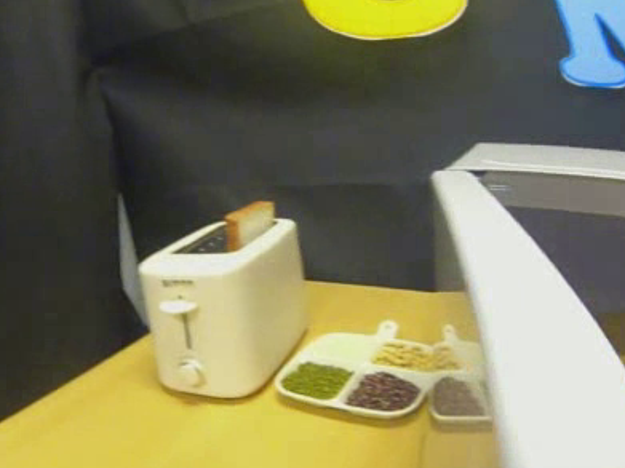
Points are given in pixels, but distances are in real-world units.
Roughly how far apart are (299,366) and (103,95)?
2.368 ft

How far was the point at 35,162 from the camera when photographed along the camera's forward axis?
0.785 metres

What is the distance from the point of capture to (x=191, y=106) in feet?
2.943

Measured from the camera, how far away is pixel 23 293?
0.756 m

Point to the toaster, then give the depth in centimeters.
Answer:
[221, 307], 46.3 centimeters

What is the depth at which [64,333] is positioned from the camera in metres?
0.823

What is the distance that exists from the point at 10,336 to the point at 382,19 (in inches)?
33.36

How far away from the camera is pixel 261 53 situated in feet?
2.745

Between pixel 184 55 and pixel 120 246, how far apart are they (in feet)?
1.503

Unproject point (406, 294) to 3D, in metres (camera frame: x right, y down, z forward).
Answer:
(0.137, 0.092, 0.742)

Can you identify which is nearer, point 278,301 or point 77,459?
point 77,459

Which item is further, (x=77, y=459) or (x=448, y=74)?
(x=448, y=74)

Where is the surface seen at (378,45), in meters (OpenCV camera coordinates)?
(0.126, -0.339, 0.780)

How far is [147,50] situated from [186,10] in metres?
0.116

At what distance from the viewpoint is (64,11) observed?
0.829m

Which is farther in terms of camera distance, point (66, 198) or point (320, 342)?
point (66, 198)

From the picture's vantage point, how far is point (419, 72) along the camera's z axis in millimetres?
771

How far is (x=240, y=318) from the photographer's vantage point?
0.475 m
